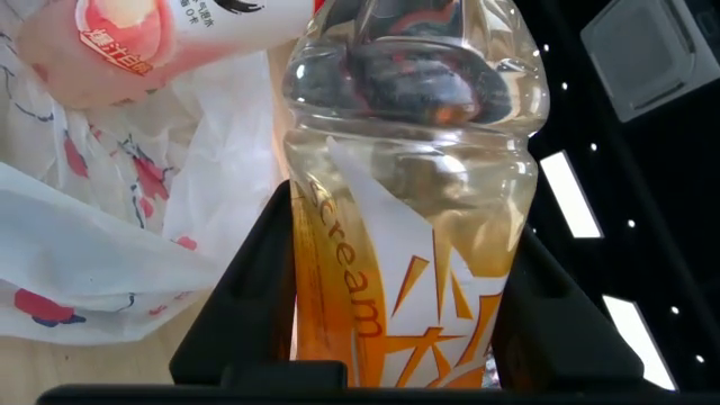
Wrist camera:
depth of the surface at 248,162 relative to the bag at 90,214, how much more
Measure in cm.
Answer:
19.9 centimetres
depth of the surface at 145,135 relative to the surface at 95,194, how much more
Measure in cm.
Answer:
7.7 centimetres
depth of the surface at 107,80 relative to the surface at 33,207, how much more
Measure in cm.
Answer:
8.3 centimetres
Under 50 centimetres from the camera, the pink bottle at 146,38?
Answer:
yes
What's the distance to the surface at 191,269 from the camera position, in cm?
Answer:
20.9 centimetres
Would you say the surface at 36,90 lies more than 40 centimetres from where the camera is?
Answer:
no
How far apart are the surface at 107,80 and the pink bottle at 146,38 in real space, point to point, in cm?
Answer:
3.5 centimetres
